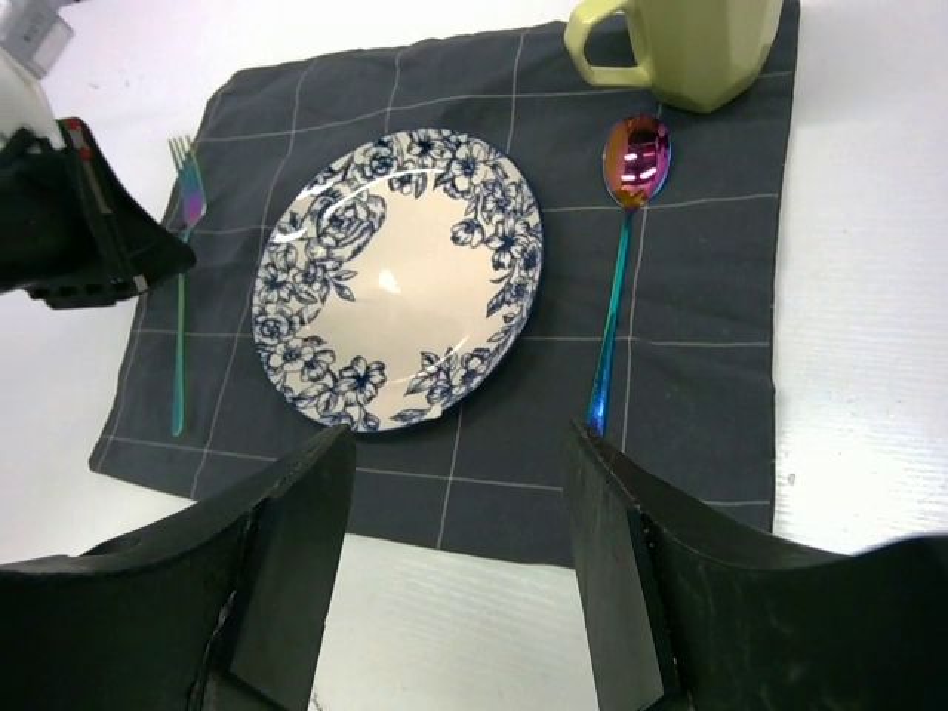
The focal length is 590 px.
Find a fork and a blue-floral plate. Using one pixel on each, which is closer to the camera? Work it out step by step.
Fork: pixel (182, 151), depth ~ 53.1 cm
Blue-floral plate: pixel (400, 273), depth ~ 39.6 cm
Comparison: 39.6 < 53.1
Closer: blue-floral plate
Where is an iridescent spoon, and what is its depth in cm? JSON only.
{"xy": [637, 156], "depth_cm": 34.1}
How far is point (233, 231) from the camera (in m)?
0.47
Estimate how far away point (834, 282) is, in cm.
30.3
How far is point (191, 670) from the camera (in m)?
0.07
